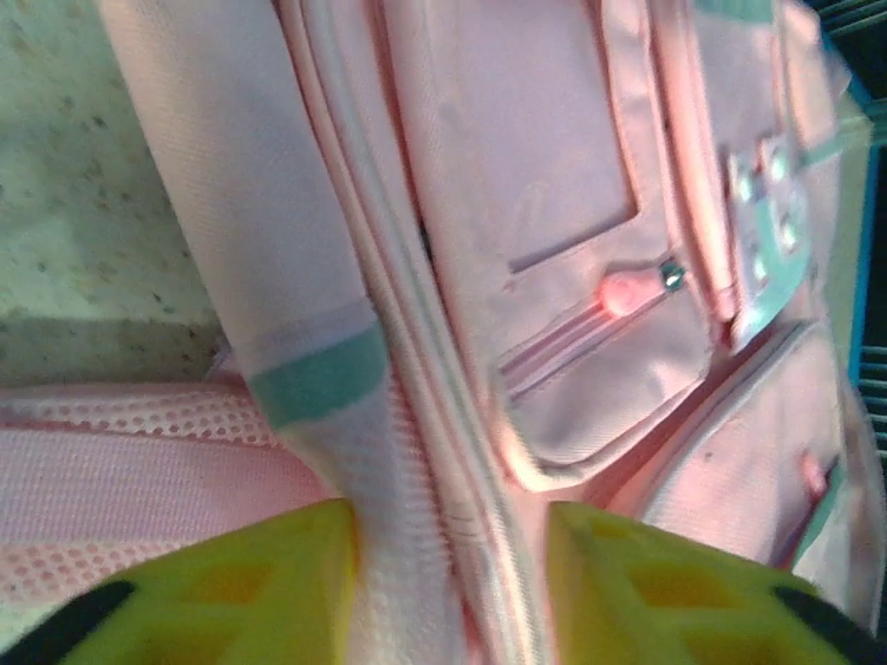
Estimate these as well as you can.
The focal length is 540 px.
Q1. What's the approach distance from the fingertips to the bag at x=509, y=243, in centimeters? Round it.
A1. 8

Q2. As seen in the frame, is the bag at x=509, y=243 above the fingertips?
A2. yes

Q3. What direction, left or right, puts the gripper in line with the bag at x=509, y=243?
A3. right

